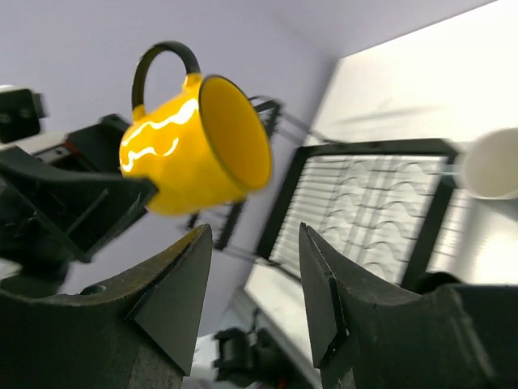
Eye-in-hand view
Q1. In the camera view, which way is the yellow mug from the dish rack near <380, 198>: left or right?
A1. Left

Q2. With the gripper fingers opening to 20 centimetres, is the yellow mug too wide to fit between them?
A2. No

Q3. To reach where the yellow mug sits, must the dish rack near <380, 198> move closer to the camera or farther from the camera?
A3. Closer

